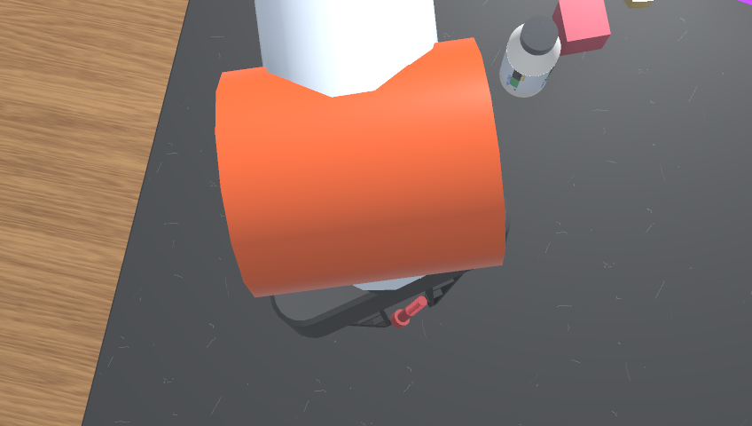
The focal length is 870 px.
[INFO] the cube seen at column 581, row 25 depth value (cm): 79
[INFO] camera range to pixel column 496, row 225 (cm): 29
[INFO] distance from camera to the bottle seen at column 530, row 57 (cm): 73
